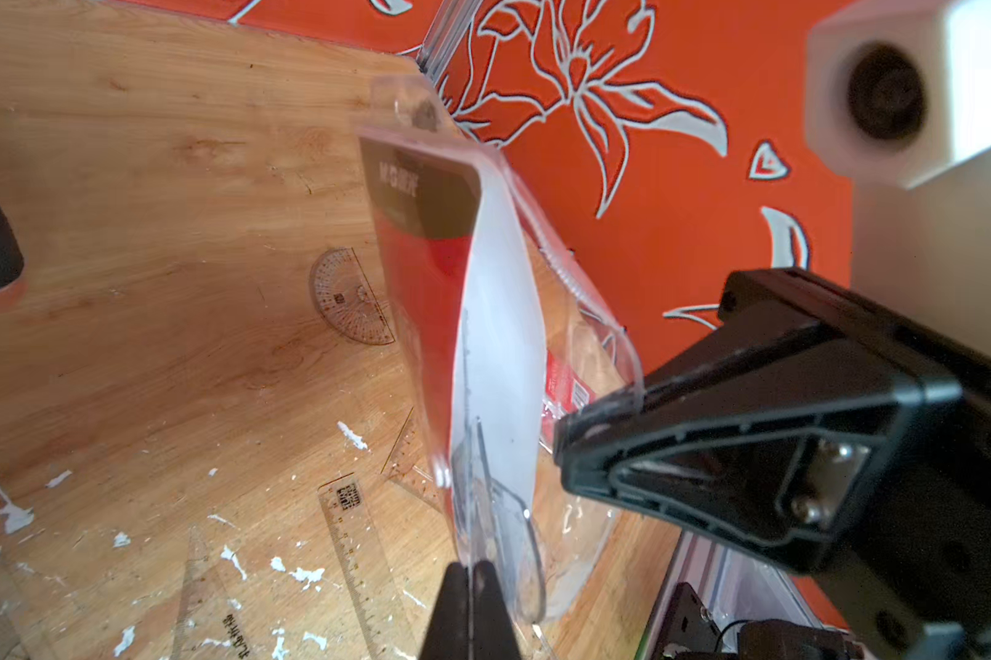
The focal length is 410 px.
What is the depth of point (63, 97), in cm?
30.1
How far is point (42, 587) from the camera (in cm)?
19.6
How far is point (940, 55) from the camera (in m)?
0.073
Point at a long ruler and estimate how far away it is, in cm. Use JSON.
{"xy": [374, 594], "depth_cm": 27.5}
